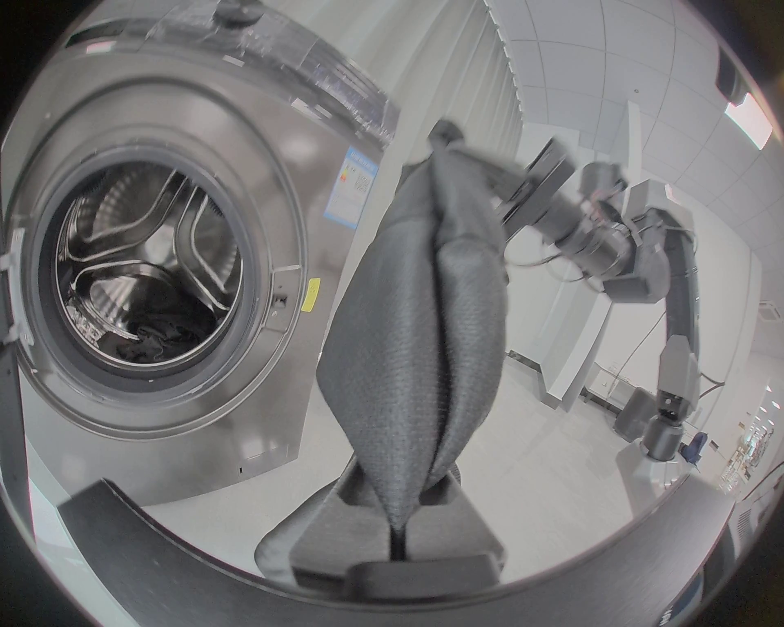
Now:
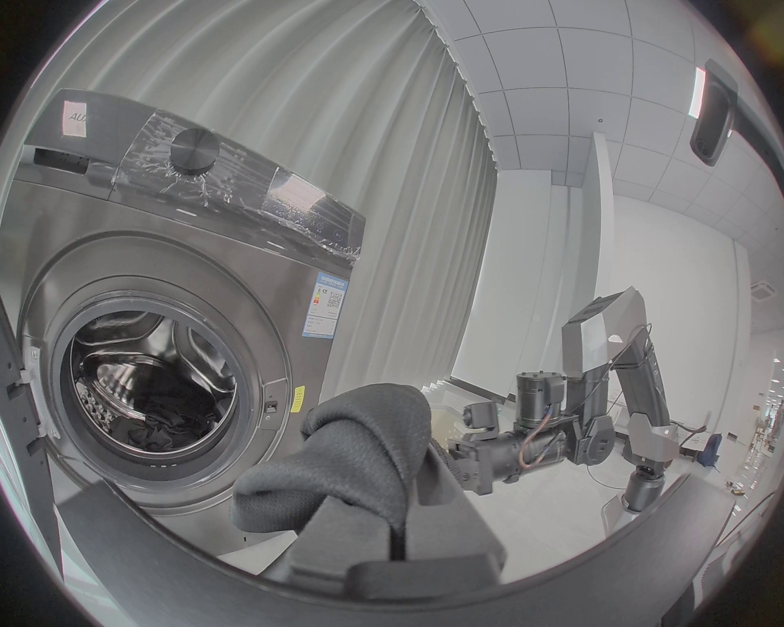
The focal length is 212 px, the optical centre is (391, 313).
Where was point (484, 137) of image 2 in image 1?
[513, 84]
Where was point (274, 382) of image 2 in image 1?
[286, 269]
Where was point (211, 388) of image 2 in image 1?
[212, 305]
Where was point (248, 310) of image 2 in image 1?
[268, 172]
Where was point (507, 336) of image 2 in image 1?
[515, 290]
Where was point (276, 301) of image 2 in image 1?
[300, 168]
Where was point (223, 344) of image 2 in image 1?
[232, 207]
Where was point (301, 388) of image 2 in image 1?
[316, 281]
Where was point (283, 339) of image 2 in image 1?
[303, 215]
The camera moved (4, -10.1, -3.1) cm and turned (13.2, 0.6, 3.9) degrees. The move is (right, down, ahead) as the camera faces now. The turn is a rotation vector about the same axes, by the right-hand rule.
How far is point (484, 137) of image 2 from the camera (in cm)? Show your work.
Same point in image 1: (513, 84)
Lens distortion: too large to triangulate
Estimated depth ≈ 178.5 cm
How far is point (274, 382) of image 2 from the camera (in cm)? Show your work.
Same point in image 1: (286, 269)
Lens distortion: too large to triangulate
Estimated depth ≈ 31.2 cm
